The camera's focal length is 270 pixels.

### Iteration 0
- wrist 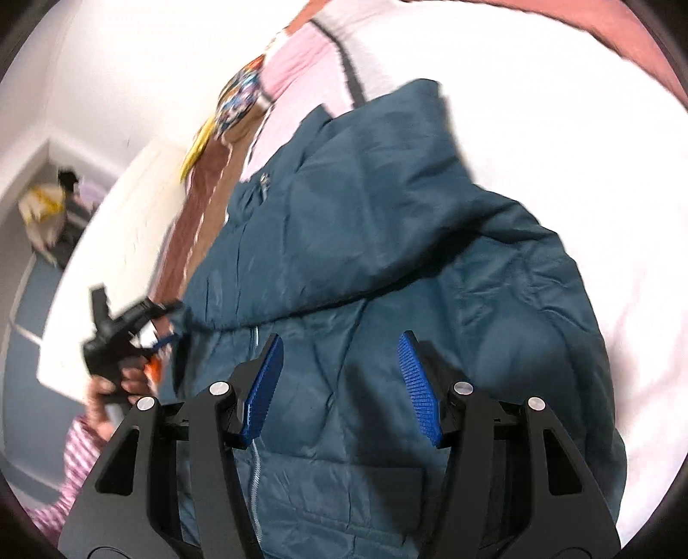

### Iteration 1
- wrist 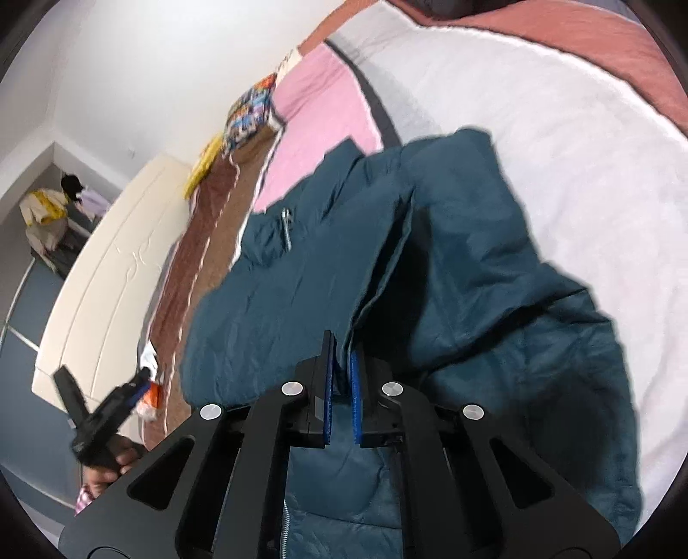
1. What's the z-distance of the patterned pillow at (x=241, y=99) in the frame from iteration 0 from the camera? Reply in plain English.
Roughly 987 millimetres.
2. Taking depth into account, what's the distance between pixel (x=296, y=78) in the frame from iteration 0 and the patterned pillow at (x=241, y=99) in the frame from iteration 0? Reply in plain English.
roughly 314 millimetres
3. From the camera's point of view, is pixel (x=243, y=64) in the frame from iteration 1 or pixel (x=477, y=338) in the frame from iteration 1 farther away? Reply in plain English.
Pixel (x=243, y=64) in the frame from iteration 1, it's more distant.
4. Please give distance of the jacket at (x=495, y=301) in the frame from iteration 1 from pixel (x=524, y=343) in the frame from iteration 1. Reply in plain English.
About 33 millimetres apart.
